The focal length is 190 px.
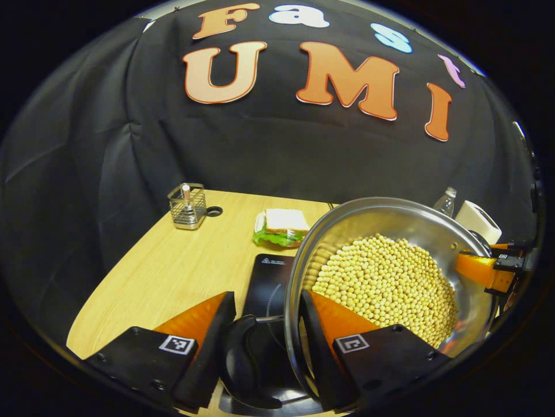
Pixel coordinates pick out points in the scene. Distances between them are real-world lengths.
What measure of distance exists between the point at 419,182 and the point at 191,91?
894mm

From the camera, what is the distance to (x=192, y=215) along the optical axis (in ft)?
1.403

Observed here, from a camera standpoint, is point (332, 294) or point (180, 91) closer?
point (332, 294)

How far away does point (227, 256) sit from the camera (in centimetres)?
37.8

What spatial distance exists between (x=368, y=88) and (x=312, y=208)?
50.8 cm

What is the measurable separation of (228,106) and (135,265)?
0.576 m

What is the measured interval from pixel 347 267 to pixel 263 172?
527 millimetres

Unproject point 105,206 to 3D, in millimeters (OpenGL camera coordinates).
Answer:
(-610, 10, -443)

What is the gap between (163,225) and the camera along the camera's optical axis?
1.468 feet

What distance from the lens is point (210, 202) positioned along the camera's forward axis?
591 mm

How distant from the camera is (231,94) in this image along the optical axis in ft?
1.538

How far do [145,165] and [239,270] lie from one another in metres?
0.610

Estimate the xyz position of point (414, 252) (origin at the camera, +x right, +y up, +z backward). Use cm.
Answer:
(19.6, -6.8, -20.0)

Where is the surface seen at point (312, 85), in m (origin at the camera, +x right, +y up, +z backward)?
(0.115, 0.419, -0.432)

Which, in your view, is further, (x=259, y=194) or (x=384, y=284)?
(x=259, y=194)

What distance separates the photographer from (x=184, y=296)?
26.3cm

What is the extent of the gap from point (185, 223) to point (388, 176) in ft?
2.227

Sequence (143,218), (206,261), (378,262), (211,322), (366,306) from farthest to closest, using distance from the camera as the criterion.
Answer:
(143,218), (206,261), (378,262), (366,306), (211,322)

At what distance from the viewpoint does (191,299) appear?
26.1 centimetres

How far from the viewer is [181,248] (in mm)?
376

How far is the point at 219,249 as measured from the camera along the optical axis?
395mm

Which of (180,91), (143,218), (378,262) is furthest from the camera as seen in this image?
(143,218)
